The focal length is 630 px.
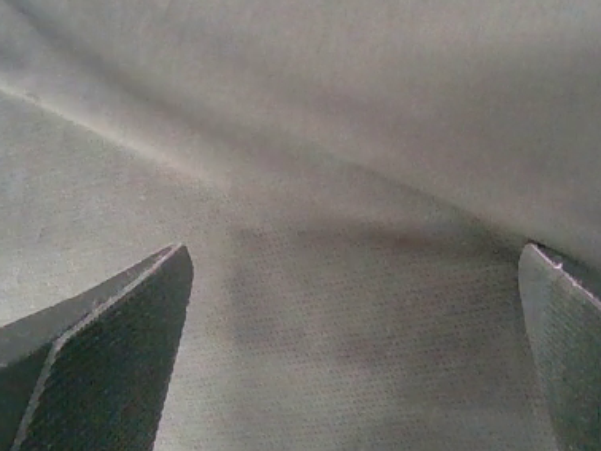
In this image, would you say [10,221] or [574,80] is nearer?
[574,80]

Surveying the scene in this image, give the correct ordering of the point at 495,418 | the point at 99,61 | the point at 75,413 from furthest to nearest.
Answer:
the point at 99,61, the point at 495,418, the point at 75,413

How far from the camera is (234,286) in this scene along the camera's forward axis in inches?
7.10

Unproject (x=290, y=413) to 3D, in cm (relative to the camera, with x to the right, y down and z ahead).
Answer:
(-0.2, 5.3, 18.2)

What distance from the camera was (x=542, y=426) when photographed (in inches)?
6.14

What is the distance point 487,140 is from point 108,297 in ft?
0.30

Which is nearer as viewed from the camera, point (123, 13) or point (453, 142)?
point (453, 142)

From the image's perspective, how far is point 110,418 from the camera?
0.11 meters

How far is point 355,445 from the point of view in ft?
0.58

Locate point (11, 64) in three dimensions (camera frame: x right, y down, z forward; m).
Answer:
(-0.087, -0.049, 0.193)

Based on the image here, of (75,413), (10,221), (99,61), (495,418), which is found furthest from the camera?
(10,221)

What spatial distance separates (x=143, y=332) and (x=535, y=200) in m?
0.09

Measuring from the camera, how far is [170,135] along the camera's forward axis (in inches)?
7.01

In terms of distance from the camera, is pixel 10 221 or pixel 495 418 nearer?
pixel 495 418

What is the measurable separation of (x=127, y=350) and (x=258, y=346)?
6.8 cm

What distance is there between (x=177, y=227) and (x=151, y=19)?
5.9 cm

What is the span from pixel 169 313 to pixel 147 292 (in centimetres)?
1.6

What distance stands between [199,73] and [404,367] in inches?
3.80

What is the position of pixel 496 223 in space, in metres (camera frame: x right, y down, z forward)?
(0.048, -0.001, 0.150)

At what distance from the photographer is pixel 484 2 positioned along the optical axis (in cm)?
14.1

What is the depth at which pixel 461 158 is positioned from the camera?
0.492ft

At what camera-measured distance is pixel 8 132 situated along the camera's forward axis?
0.651 feet

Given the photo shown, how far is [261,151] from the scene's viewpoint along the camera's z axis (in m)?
0.17
